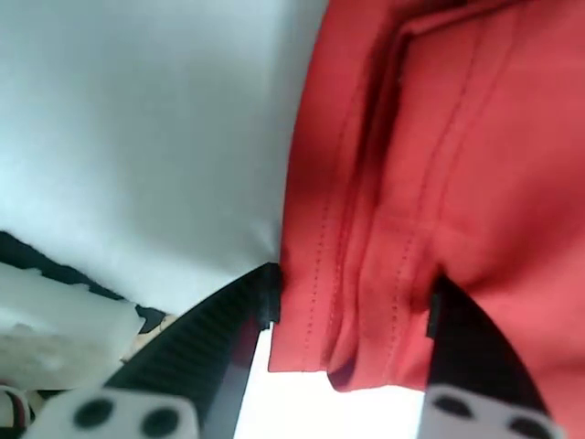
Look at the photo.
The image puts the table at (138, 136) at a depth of 10 centimeters.
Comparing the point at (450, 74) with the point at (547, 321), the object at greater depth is the point at (547, 321).
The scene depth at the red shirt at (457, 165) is 10 centimeters.
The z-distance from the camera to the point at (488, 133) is 10 centimeters.
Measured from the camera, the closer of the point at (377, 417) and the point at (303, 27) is the point at (303, 27).
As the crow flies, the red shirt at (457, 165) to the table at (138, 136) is 8 centimeters.
